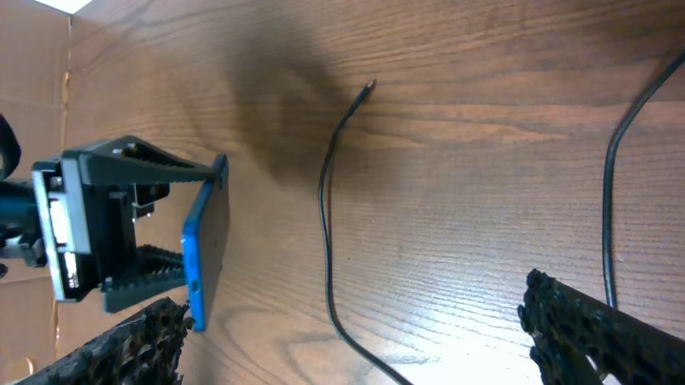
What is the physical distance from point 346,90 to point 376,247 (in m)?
0.16

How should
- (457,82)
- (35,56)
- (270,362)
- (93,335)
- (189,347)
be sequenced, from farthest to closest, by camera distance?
(35,56)
(93,335)
(189,347)
(270,362)
(457,82)

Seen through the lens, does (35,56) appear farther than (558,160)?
Yes

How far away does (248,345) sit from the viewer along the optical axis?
1.371 feet

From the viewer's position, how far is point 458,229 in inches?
11.03

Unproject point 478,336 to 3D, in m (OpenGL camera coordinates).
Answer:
(0.109, -0.114, -0.269)

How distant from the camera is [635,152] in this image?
21.8 centimetres

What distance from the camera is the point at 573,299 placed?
0.08 meters

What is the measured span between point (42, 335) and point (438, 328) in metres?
0.92

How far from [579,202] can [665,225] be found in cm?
4.5

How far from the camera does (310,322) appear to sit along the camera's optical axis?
0.36 metres

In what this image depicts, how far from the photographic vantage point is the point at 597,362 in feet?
0.23

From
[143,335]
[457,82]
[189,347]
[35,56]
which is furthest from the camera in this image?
[35,56]

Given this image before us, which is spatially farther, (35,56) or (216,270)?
(35,56)

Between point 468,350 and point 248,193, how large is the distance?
11.35 inches

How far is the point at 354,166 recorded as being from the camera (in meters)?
0.34

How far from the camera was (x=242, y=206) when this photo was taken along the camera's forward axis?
0.43 m

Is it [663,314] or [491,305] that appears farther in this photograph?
[491,305]

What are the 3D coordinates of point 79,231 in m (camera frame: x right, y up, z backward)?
(-0.164, -0.026, -0.218)

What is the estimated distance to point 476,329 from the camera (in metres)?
0.27

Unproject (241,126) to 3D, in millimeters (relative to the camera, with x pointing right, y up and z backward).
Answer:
(-122, 80, -435)

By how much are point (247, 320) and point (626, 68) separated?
42.7 cm

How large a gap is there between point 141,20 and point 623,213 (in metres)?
0.71
